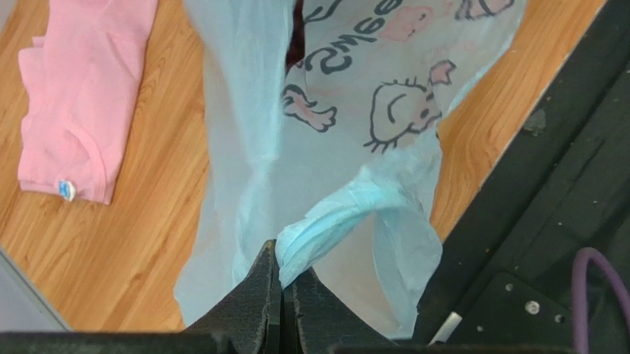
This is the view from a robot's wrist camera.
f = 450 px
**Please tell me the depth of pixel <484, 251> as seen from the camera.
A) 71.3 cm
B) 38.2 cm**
B

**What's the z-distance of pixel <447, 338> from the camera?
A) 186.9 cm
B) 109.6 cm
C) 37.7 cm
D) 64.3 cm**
C

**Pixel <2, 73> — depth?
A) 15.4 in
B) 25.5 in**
B

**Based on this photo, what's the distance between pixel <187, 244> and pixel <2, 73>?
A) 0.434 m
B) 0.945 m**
A

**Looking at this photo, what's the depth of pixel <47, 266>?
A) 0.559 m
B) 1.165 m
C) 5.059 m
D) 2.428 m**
A

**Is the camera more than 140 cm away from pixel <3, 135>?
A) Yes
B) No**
B

